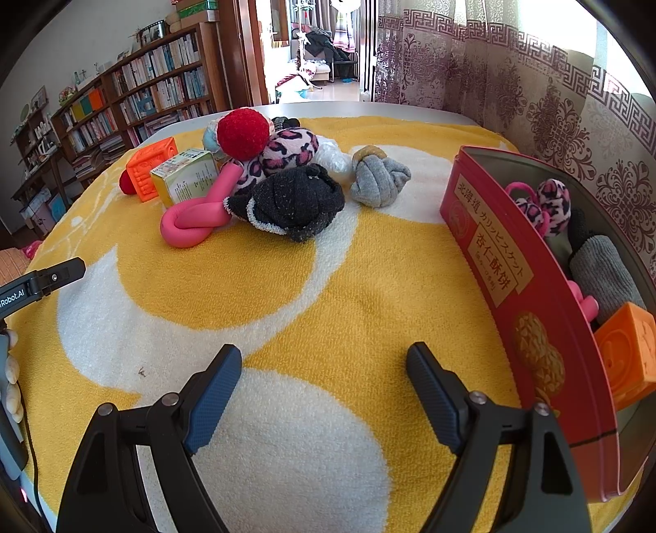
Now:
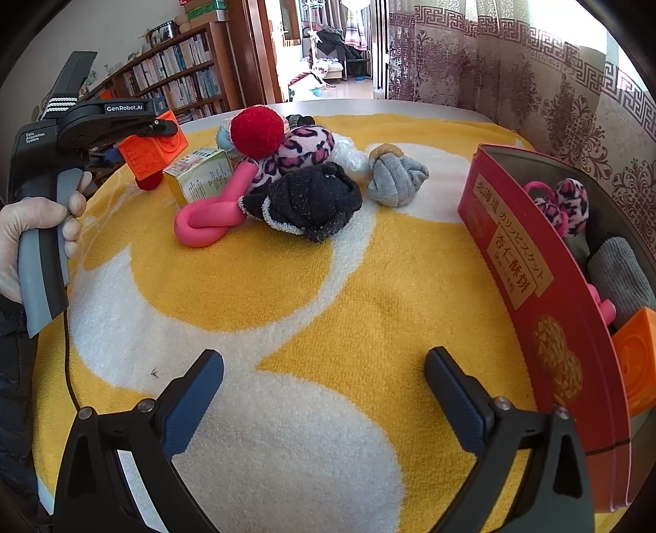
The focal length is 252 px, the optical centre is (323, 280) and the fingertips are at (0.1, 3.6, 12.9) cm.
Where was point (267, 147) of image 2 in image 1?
[252, 149]
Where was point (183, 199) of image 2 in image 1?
[169, 200]
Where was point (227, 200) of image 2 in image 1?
[213, 201]
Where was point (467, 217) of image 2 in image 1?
[449, 217]
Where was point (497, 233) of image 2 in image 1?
[477, 232]
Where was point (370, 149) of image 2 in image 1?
[354, 150]
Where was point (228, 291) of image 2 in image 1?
[212, 290]
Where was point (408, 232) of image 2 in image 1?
[390, 232]
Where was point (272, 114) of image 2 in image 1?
[258, 116]
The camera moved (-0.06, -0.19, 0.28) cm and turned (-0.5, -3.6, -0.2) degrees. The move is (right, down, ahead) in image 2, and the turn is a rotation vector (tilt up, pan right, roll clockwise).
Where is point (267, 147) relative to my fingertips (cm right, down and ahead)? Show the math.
Same point in image 1: (252, 149)
Lens distortion: too large to triangulate
Depth by eye ≈ 15.8 cm
Right of the camera ≈ -4.0 cm
Down from the camera ≈ -9.4 cm
Offset = (right, down, depth) - fingertips = (-4.0, -9.4, 15.8) - (0.1, 3.6, 12.9) = (-4.1, -13.0, 2.9) cm
Between the fingers? no
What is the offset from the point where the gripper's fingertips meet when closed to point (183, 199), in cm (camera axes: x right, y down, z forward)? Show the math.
Same point in image 1: (169, 200)
Lens distortion: too large to triangulate
Depth by eye ≈ 18.9 cm
Right of the camera ≈ -12.4 cm
Down from the camera ≈ -7.1 cm
Offset = (right, down, depth) - fingertips = (-12.4, -7.1, 18.9) - (0.1, 3.6, 12.9) = (-12.5, -10.7, 6.0) cm
Between the fingers? no
